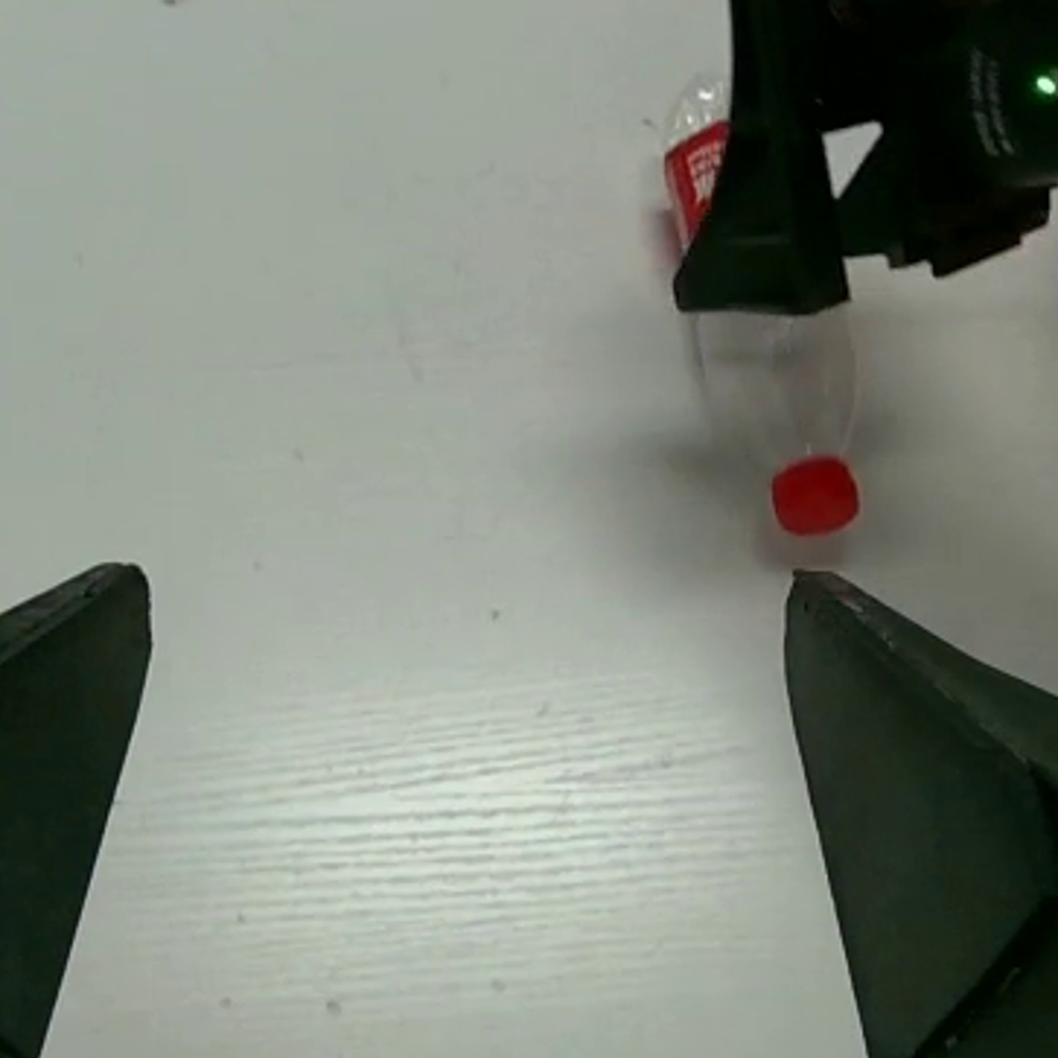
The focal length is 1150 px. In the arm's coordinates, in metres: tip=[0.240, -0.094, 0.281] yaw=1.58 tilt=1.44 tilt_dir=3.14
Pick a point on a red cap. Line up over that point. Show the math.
Red cap: pixel (811, 496)
Going straight down, the gripper lands at: (407, 947)
Error right in the picture ≈ 0.143 m
Error up in the picture ≈ 0.156 m
Picture right, in the arm's axes = (cos(yaw), sin(yaw)) = (cos(1.58), sin(1.58)) = (-0.009, 1.000)
Picture up, in the arm's axes = (-sin(yaw), cos(yaw)) = (-1.000, -0.009)
Move = error right * picture right + error up * picture up = 0.143 * (-0.009, 1.000) + 0.156 * (-1.000, -0.009) = (-0.157, 0.142) m
Goal = tip + move = (0.240, -0.094) + (-0.157, 0.142) = (0.083, 0.048) m
Length of the move = sqrt((-0.157)^2 + 0.142^2) = 0.212 m
Already lined up (within 0.02 m)? 0.212 >= 0.02, so no
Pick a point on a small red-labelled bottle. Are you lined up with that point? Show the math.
Small red-labelled bottle: pixel (773, 374)
Going straight down, the gripper lands at: (407, 947)
Error right in the picture ≈ 0.150 m
Error up in the picture ≈ 0.241 m
Picture right, in the arm's axes = (cos(yaw), sin(yaw)) = (cos(1.58), sin(1.58)) = (-0.009, 1.000)
Picture up, in the arm's axes = (-sin(yaw), cos(yaw)) = (-1.000, -0.009)
Move = error right * picture right + error up * picture up = 0.150 * (-0.009, 1.000) + 0.241 * (-1.000, -0.009) = (-0.242, 0.148) m
Goal = tip + move = (0.240, -0.094) + (-0.242, 0.148) = (-0.002, 0.054) m
Length of the move = sqrt((-0.242)^2 + 0.148^2) = 0.284 m
Lined up (within 0.02 m)? 0.284 >= 0.02, so no
